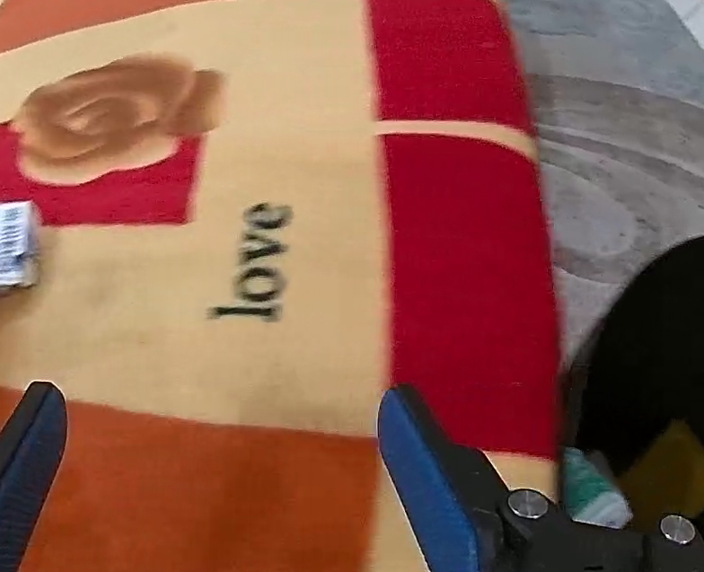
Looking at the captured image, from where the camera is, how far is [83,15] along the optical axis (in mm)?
341

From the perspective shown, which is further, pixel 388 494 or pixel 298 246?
pixel 298 246

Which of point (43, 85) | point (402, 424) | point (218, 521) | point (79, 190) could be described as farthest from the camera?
point (43, 85)

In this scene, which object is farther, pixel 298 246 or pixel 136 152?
pixel 136 152

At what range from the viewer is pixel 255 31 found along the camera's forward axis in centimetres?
29.2

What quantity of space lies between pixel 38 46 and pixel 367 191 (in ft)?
0.950

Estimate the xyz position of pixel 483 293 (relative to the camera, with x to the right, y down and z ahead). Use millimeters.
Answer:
(47, 3, 192)

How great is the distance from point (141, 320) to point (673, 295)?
0.231 metres

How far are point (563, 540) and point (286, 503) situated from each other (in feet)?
0.338

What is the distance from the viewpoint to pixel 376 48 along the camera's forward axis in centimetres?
27.1

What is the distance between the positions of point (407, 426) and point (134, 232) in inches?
6.35

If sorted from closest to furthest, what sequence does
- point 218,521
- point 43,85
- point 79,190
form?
point 218,521
point 79,190
point 43,85

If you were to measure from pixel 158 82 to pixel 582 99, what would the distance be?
0.871 metres

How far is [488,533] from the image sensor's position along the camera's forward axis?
0.248 ft

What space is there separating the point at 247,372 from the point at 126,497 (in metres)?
0.059

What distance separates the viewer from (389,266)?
0.658 ft

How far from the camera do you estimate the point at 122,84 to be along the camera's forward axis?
0.283m

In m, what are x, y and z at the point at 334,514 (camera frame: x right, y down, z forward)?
(-0.003, 0.067, 0.156)

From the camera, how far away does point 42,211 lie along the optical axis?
0.235 metres

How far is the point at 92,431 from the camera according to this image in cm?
17.4

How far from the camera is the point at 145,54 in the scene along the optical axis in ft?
0.975

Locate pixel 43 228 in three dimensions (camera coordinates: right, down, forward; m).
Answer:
(-0.143, -0.026, 0.229)
